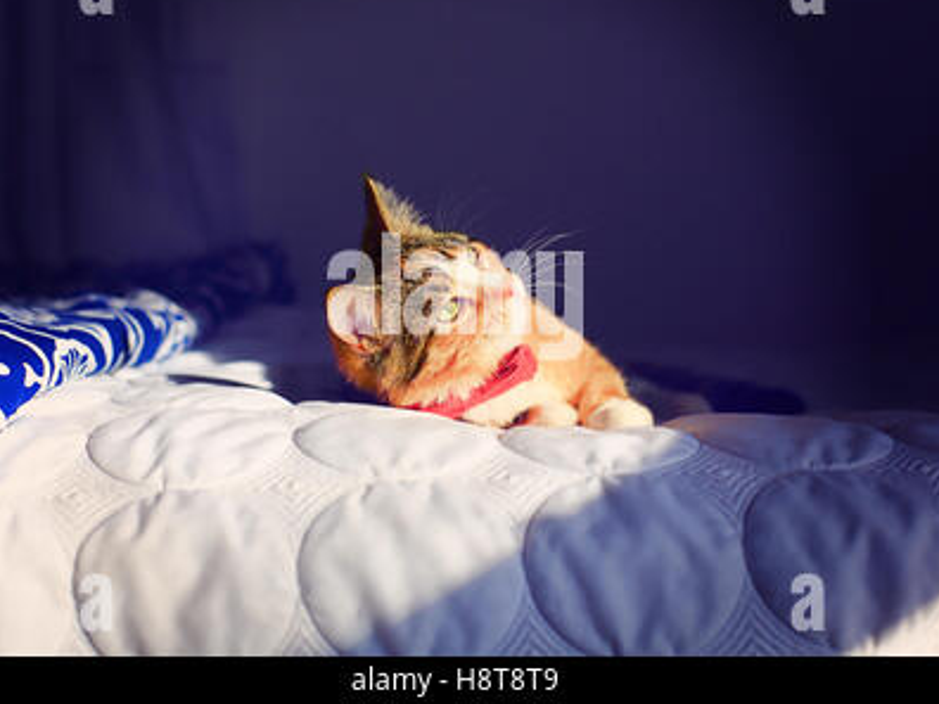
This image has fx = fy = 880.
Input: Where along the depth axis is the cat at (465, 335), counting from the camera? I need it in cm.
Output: Roughly 47 centimeters.
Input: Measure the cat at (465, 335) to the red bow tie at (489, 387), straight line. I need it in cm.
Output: Roughly 3 centimeters.
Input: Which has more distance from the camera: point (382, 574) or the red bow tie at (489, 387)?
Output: The red bow tie at (489, 387).
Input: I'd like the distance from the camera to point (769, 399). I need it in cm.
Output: Roughly 58 centimeters.
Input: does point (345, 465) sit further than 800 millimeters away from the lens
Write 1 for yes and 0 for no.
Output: 0
